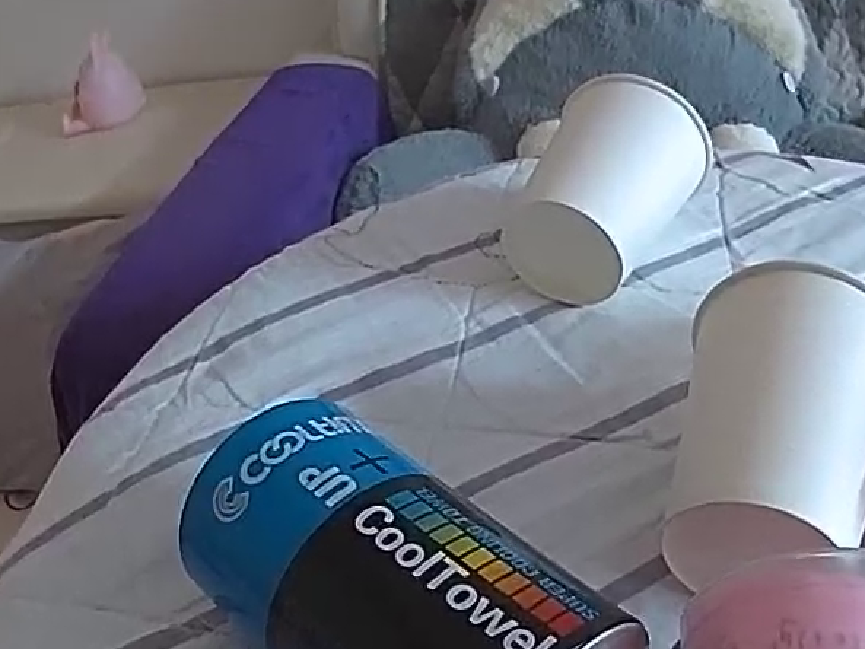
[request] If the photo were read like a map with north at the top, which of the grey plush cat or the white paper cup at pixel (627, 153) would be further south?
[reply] the white paper cup
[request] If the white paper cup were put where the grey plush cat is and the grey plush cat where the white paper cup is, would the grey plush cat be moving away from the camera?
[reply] no
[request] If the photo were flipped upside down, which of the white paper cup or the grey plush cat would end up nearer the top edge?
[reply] the white paper cup
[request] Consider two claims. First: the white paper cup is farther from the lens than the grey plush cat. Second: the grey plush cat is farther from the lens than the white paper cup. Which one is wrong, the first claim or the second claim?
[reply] the first claim
